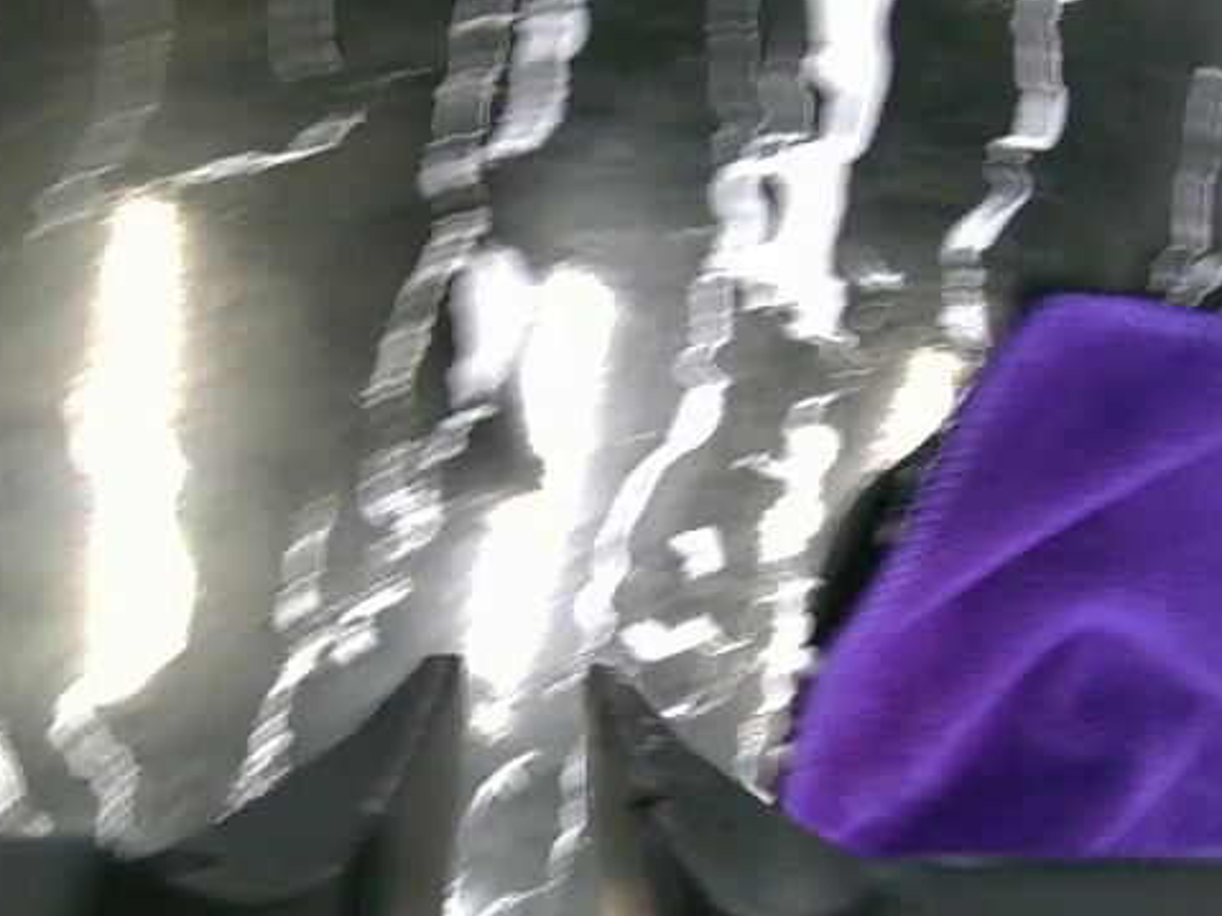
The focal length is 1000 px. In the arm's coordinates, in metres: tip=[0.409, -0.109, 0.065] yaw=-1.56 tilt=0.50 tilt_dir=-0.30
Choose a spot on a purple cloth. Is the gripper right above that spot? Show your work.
Purple cloth: pixel (1090, 659)
Spot straight below the gripper: (481, 550)
Error right in the picture ≈ 0.137 m
Error up in the picture ≈ -0.030 m
Picture right, in the arm's axes = (cos(yaw), sin(yaw)) = (cos(-1.56), sin(-1.56)) = (0.011, -1.000)
Picture up, in the arm's axes = (-sin(yaw), cos(yaw)) = (1.000, 0.011)
Move = error right · picture right + error up · picture up = 0.137 · (0.011, -1.000) + (-0.030) · (1.000, 0.011) = (-0.028, -0.137) m
Goal = tip + move = (0.409, -0.109) + (-0.028, -0.137) = (0.381, -0.246) m
Distance to move = √((-0.028)² + (-0.137)²) = 0.140 m
Lined up (within 0.02 m)? 0.140 ≥ 0.02, so no
